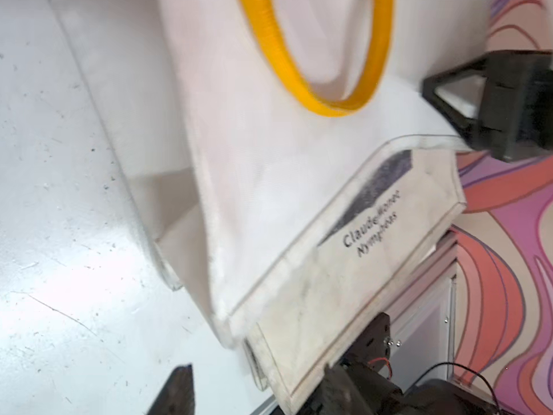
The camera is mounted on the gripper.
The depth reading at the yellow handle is 27.3 cm.
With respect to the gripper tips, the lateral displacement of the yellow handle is 7.6 cm right.
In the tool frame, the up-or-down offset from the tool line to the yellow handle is 1.1 cm up.
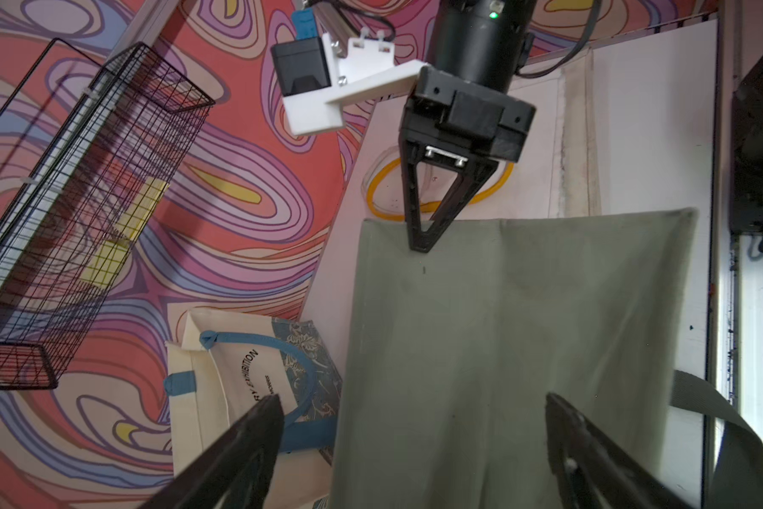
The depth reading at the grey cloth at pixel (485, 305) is 21.2 cm.
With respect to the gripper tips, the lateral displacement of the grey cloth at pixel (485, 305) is 5.6 cm right.
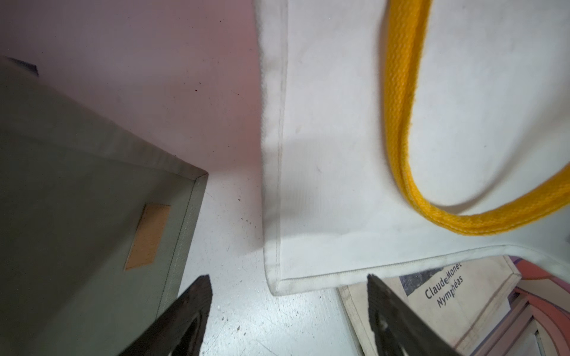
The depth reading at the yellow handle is 7.5 cm.
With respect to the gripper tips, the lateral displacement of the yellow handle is 4.4 cm right.
